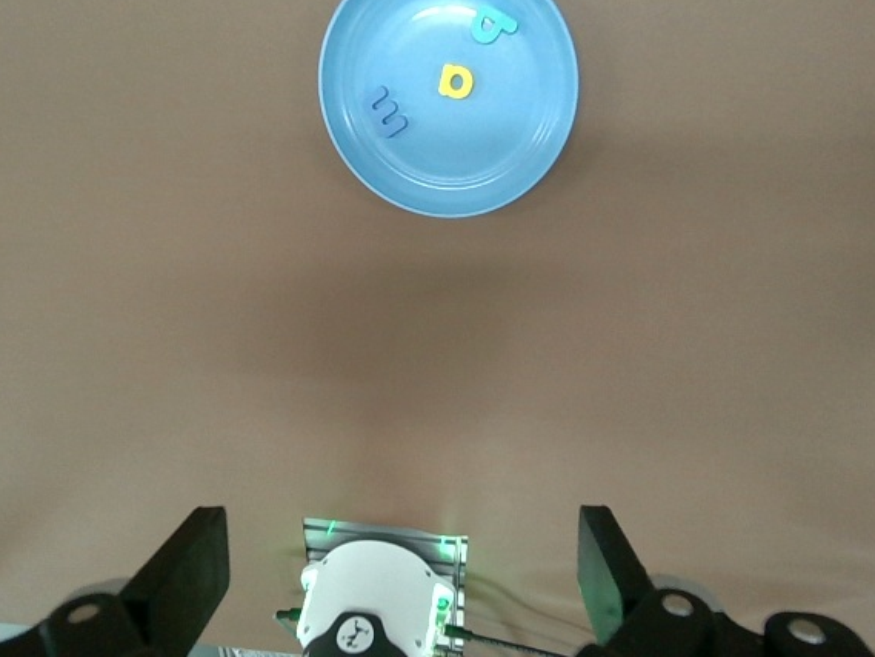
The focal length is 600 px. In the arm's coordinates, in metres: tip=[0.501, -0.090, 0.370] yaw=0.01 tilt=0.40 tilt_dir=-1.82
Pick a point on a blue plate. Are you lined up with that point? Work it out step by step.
Blue plate: pixel (408, 173)
Going straight down, the gripper lands at: (478, 165)
Gap right in the picture ~ -0.058 m
Gap up in the picture ~ -0.006 m
Picture right, in the arm's axes = (cos(yaw), sin(yaw)) = (cos(0.01), sin(0.01)) = (1.000, 0.010)
Picture up, in the arm's axes = (-sin(yaw), cos(yaw)) = (-0.010, 1.000)
Move = gap right * picture right + gap up * picture up = -0.058 * (1.000, 0.010) + (-0.006) * (-0.010, 1.000) = (-0.058, -0.007) m
Target = tip + move = (0.501, -0.090) + (-0.058, -0.007) = (0.443, -0.097) m
Length of the move = sqrt((-0.058)**2 + (-0.007)**2) = 0.058 m
Lined up (within 0.02 m)? 0.058 >= 0.02, so no
